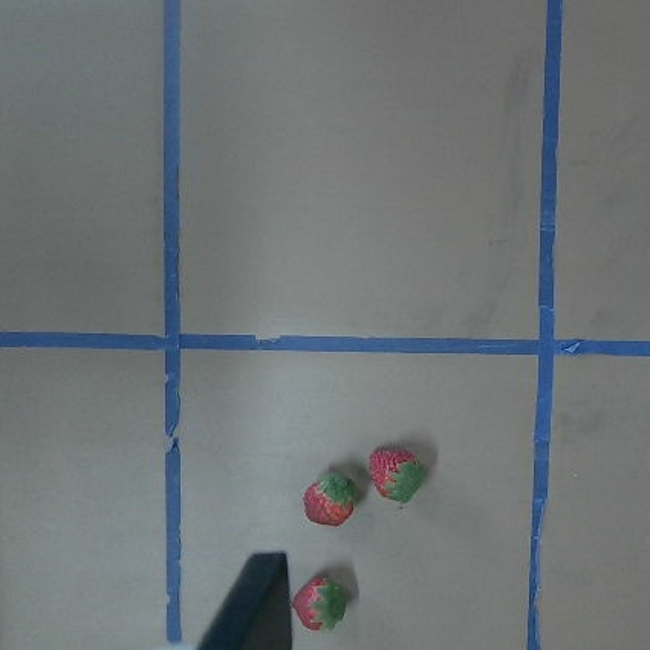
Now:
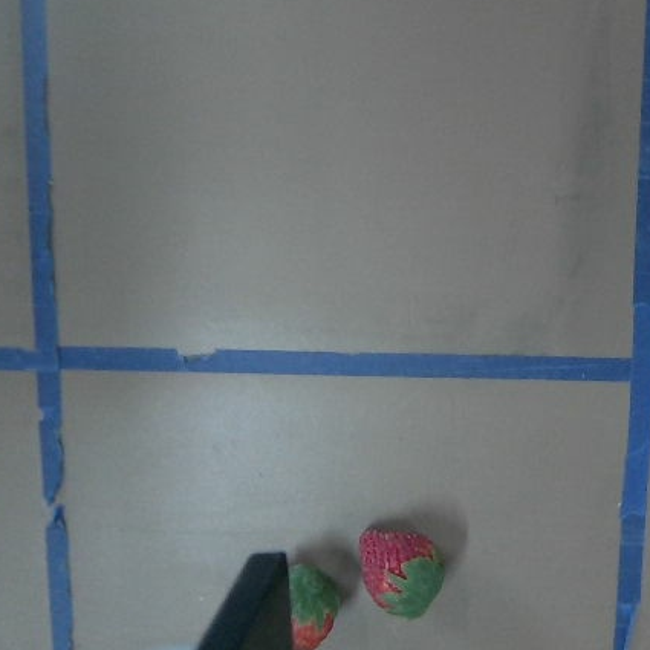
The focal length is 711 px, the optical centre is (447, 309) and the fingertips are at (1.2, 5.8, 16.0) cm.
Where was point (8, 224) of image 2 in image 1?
[151, 256]
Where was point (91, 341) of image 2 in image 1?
[201, 331]
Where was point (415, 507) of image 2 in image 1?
[404, 436]
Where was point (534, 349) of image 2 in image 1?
[478, 334]
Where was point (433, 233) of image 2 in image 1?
[416, 263]
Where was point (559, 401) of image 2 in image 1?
[494, 367]
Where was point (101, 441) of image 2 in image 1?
[205, 395]
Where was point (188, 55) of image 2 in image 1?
[267, 155]
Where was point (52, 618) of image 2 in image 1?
[167, 514]
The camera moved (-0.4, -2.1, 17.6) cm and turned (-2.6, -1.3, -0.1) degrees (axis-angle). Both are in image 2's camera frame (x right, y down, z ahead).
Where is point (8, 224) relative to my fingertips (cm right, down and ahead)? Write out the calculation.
In image 1: (151, 256)
Lens distortion: small
Corrected for the turn = (151, 256) rotated by (2.6, 1.3, 0.1) degrees = (169, 224)
Shift in x = 169 - 8 = 161 px
Pixels from centre = 169 - 447 = -278 px
Depth = (focal length · move right - pixels from centre · move ahead) / shift = (711 · (-0.4) - (-278) · 17.6) / 161 = (-284.4 - (-4892.8)) / 161 = 4608.4 / 161 = 28.6 cm
Right of the camera = (x - centre x) · depth / focal length = (8 - 447) · 28.6 / 711 = -17.7 cm
Down from the camera = (y - centre y) · depth / focal length = (224 - 309) · 28.6 / 711 = -3.4 cm
From the fingertips = (right, down, depth) - fingertips = (-17.7, -3.4, 28.6) - (1.2, 5.8, 16.0) = (-18.9, -9.2, 12.6) cm
Between the fingers? no
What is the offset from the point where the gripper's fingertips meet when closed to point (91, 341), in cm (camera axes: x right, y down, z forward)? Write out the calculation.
In image 1: (201, 331)
Lens distortion: small
Corrected for the turn = (201, 331) rotated by (2.6, 1.3, 0.1) degrees = (219, 298)
Shift in x = 219 - 91 = 128 px
Pixels from centre = 219 - 447 = -228 px
Depth = (focal length · move right - pixels from centre · move ahead) / shift = (711 · (-0.4) - (-228) · 17.6) / 128 = (-284.4 - (-4012.8)) / 128 = 3728.4 / 128 = 29.1 cm
Right of the camera = (x - centre x) · depth / focal length = (91 - 447) · 29.1 / 711 = -14.6 cm
Down from the camera = (y - centre y) · depth / focal length = (341 - 309) · 29.1 / 711 = 1.3 cm
From the fingertips = (right, down, depth) - fingertips = (-14.6, 1.3, 29.1) - (1.2, 5.8, 16.0) = (-15.8, -4.5, 13.1) cm
Between the fingers? no
